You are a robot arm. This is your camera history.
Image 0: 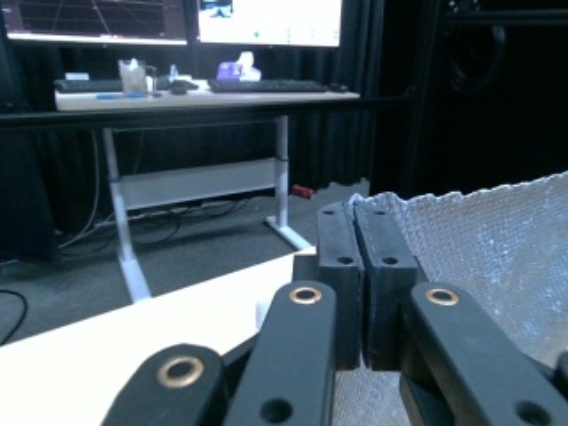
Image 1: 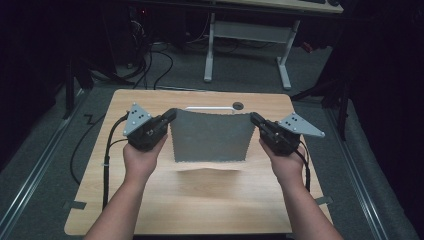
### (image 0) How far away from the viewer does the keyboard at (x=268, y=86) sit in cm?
The camera sees the keyboard at (x=268, y=86) at a depth of 144 cm.

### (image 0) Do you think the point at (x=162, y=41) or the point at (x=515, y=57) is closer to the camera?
The nearer to the camera, of the point at (x=162, y=41) and the point at (x=515, y=57), is the point at (x=515, y=57).

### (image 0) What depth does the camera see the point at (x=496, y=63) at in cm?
Relative to the camera, the point at (x=496, y=63) sits at a depth of 124 cm.

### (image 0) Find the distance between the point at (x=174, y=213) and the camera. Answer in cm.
The camera is separated from the point at (x=174, y=213) by 215 cm.

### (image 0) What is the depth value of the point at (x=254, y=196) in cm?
In camera coordinates, the point at (x=254, y=196) has a depth of 237 cm.

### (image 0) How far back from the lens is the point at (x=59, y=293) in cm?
The distance between the lens and the point at (x=59, y=293) is 152 cm.

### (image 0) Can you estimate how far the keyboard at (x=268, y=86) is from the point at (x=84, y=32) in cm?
The 3D distance between the point at (x=84, y=32) and the keyboard at (x=268, y=86) comes to 64 cm.

